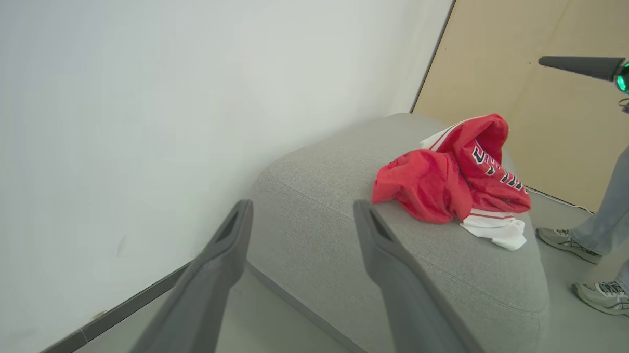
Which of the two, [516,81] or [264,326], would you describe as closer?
[264,326]

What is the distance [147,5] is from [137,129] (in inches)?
6.39

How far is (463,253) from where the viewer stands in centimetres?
35.6

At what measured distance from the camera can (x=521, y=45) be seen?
1.330m

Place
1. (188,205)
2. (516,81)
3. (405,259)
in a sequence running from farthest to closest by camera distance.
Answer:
1. (516,81)
2. (188,205)
3. (405,259)

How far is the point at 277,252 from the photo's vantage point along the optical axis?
46.3 cm

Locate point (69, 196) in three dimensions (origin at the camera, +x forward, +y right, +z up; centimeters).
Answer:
(32.3, -33.2, -2.6)

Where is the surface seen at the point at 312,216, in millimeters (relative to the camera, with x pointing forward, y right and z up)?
(422, -2, -67)

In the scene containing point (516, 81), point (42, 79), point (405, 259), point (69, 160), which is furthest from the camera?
point (516, 81)

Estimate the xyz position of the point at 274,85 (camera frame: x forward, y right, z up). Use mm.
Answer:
(565, -86, 200)

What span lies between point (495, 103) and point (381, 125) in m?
1.093

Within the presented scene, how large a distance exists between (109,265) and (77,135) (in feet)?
0.822

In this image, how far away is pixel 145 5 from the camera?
30.2cm

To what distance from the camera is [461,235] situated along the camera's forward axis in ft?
1.244

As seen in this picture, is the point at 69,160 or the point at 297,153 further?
the point at 297,153

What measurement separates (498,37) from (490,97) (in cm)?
31.6

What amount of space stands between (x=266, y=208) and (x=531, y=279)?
1.375 ft

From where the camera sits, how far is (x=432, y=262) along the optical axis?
0.350 m

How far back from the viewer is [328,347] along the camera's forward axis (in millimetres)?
516

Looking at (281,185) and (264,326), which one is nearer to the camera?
(281,185)

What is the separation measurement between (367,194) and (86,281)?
19.76 inches

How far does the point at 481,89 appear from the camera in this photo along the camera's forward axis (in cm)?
148.0

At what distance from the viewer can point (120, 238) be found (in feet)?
1.371
